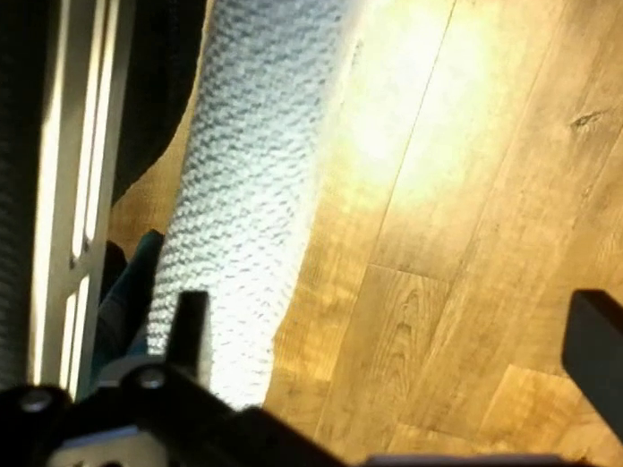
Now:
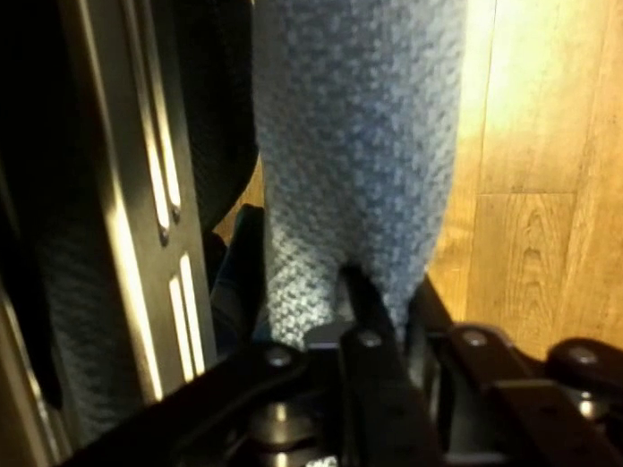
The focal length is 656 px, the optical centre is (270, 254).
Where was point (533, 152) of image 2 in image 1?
[425, 239]
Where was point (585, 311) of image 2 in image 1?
[438, 390]
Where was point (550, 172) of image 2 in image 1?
[435, 260]
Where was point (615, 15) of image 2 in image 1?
[516, 140]
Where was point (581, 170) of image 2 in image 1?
[461, 265]
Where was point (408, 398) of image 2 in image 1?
on the gripper
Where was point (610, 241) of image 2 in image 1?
[471, 332]
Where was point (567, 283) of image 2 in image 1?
[428, 361]
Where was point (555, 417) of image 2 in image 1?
on the gripper
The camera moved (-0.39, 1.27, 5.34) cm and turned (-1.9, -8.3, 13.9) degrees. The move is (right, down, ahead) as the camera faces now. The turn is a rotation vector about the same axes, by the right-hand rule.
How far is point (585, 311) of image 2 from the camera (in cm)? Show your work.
In image 1: (438, 390)
Lens distortion: small
Without the rotation = (438, 390) rotated by (1.9, 8.3, -13.9) degrees = (569, 316)
Parallax in x = 569 − 585 = -16 px
Pixels from centre = 569 − 270 = 299 px
Depth = (focal length × move right − pixels from centre × move ahead) / parallax = (656 × (-0.39) − 299 × 5.34) / (-16) = (-255.84 − 1596.66) / (-16) = -1852.5 / (-16) = 115.8 cm
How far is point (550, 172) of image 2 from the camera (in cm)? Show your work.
In image 1: (435, 260)
Lens distortion: small
Without the rotation = (435, 260) rotated by (1.9, 8.3, -13.9) degrees = (534, 184)
Parallax in x = 534 − 550 = -16 px
Pixels from centre = 534 − 270 = 264 px
Depth = (focal length × move right − pixels from centre × move ahead) / parallax = (656 × (-0.39) − 264 × 5.34) / (-16) = (-255.84 − 1409.76) / (-16) = -1665.6 / (-16) = 104.1 cm
